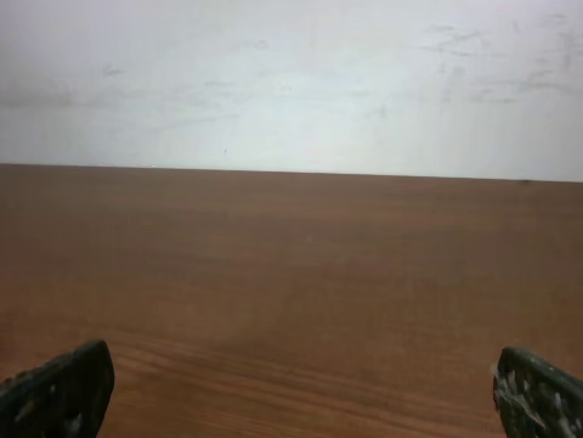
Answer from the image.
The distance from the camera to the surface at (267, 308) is 0.371 m.
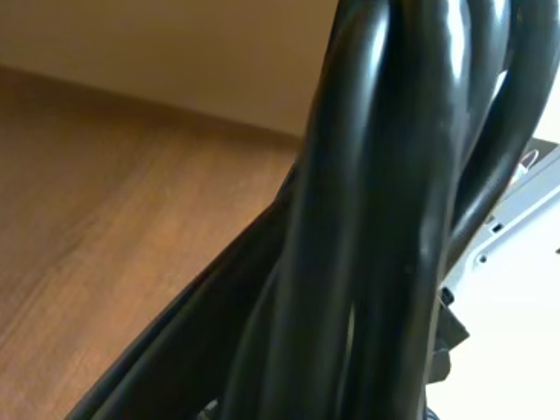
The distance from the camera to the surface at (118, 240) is 0.606 m.
